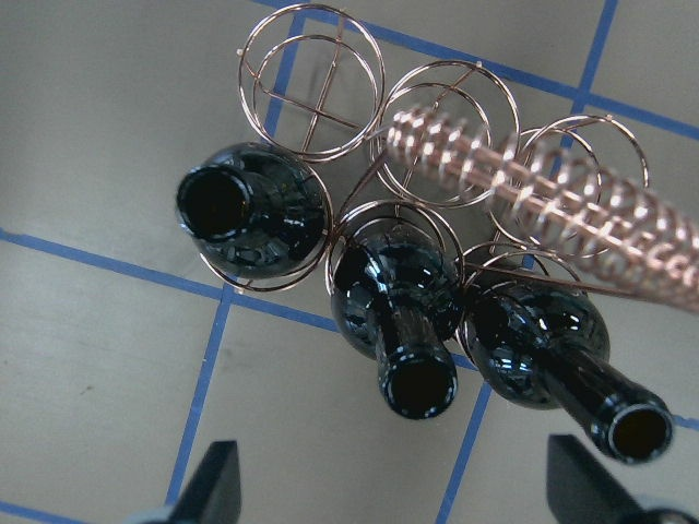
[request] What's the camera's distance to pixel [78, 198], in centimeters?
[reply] 41.2
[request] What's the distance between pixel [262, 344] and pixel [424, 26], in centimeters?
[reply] 29.2
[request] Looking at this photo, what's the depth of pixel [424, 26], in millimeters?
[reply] 400
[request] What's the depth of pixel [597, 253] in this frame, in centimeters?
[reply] 13.1
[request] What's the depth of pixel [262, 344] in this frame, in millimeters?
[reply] 432
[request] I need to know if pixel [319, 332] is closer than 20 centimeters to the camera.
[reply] No.
